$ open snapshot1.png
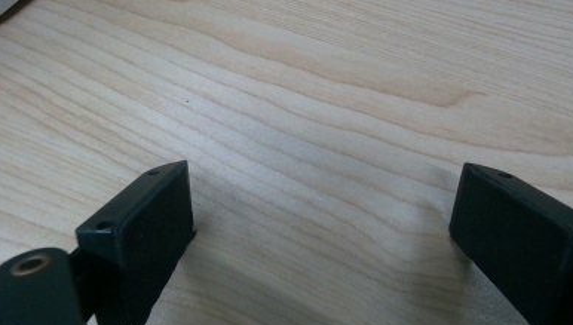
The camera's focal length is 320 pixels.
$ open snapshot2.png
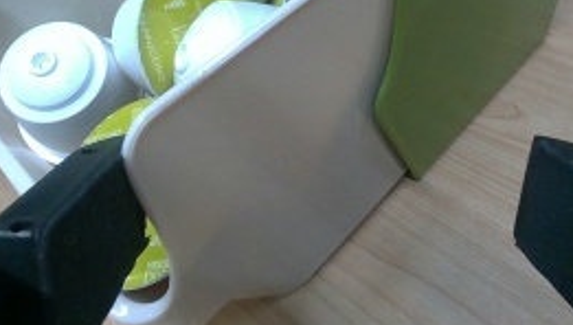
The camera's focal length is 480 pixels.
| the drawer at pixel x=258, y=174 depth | 0.104 metres |
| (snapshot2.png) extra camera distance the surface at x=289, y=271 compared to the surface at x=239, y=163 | 0.064 metres |
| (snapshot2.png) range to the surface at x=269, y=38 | 0.085 metres |
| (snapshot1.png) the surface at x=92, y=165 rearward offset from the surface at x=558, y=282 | 0.056 metres |
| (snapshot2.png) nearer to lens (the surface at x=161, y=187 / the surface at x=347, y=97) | the surface at x=161, y=187 |
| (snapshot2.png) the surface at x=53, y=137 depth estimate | 0.164 metres |
